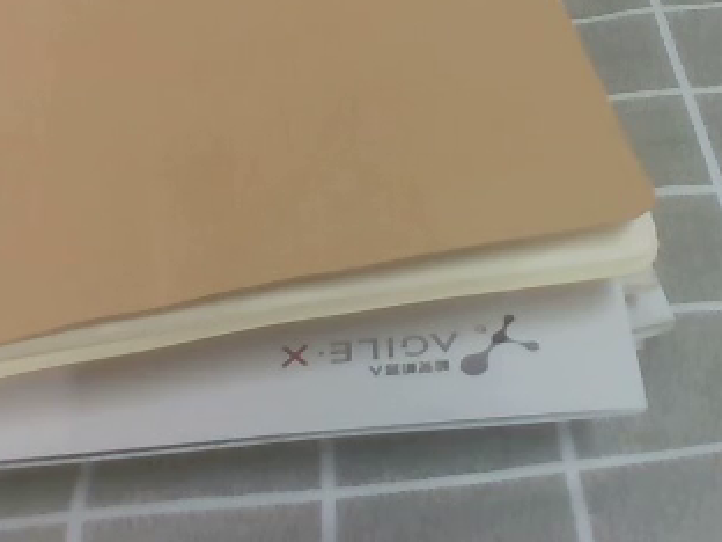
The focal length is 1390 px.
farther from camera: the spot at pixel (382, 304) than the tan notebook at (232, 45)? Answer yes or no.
No.

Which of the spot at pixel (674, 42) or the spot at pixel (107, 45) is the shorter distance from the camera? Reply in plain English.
Should be the spot at pixel (107, 45).

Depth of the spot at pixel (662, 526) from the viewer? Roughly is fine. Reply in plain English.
It's 0.26 m away.

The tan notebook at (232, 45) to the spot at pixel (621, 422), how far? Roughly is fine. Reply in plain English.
I get 0.11 m.

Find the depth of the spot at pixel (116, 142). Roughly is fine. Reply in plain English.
It's roughly 0.28 m from the lens.

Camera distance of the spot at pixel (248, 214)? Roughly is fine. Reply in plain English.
Looks like 0.26 m.

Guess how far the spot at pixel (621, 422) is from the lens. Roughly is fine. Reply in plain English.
Looks like 0.28 m.

